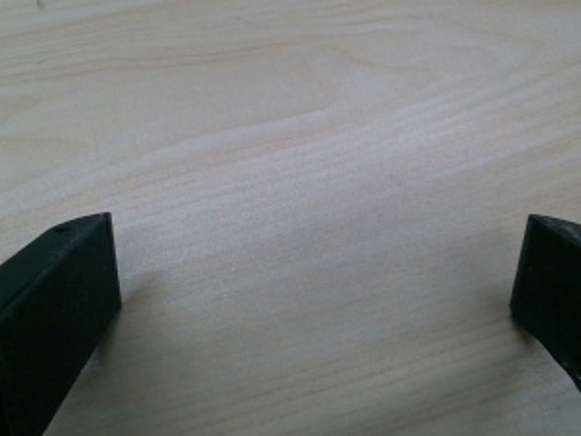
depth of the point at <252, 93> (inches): 5
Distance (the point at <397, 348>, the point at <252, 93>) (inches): 3
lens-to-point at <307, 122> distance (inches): 5
